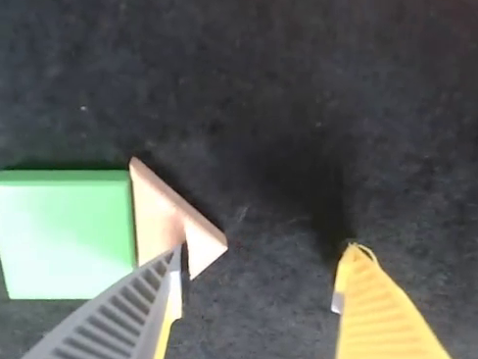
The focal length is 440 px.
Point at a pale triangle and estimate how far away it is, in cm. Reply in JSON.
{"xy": [166, 221], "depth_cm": 11.6}
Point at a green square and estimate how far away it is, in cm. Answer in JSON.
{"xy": [64, 226], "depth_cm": 11.4}
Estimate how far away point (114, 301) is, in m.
0.102
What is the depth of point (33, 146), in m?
0.112
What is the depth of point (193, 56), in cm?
10.4
